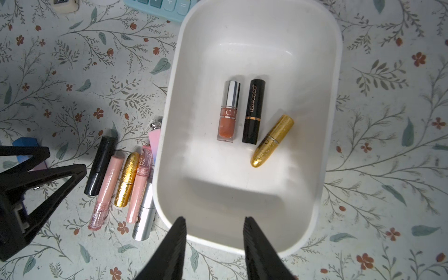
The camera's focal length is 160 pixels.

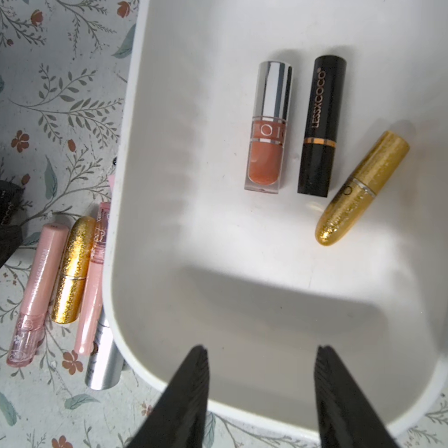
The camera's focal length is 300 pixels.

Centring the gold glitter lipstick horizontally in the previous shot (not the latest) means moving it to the right.
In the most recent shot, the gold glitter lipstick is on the left.
